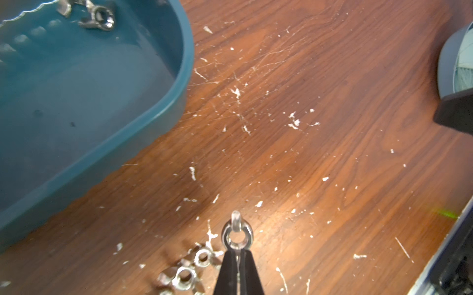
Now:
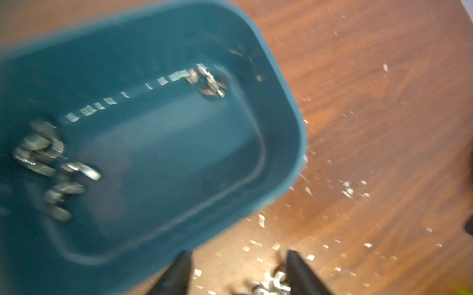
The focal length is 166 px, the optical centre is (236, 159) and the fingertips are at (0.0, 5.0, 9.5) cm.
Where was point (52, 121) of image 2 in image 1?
out of view
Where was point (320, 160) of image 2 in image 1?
[255, 92]
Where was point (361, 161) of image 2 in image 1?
[306, 87]
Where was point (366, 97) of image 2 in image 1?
[302, 12]
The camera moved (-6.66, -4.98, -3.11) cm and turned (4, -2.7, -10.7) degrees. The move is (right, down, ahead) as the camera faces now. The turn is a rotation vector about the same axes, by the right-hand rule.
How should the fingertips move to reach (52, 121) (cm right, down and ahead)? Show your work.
Same point in image 1: out of view, so can't triangulate
Estimated depth ≈ 15.6 cm
Right of the camera = (x - centre x) * depth / focal length = (52 - 236) * 15.6 / 166 = -17.3 cm
Down from the camera = (y - centre y) * depth / focal length = (121 - 159) * 15.6 / 166 = -3.6 cm
From the fingertips = (right, down, depth) - fingertips = (-17.3, -3.6, 15.6) - (0.0, 5.0, 9.5) = (-17.3, -8.6, 6.1) cm
Between the fingers? no
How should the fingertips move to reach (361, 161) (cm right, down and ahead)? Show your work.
Same point in image 1: (306, 87)
Lens distortion: small, but non-square pixels can throw off triangulation
Estimated depth ≈ 22.2 cm
Right of the camera = (x - centre x) * depth / focal length = (361 - 236) * 22.2 / 166 = 16.7 cm
Down from the camera = (y - centre y) * depth / focal length = (161 - 159) * 22.2 / 166 = 0.3 cm
From the fingertips = (right, down, depth) - fingertips = (16.7, 0.3, 22.2) - (0.0, 5.0, 9.5) = (16.7, -4.7, 12.7) cm
Between the fingers? no
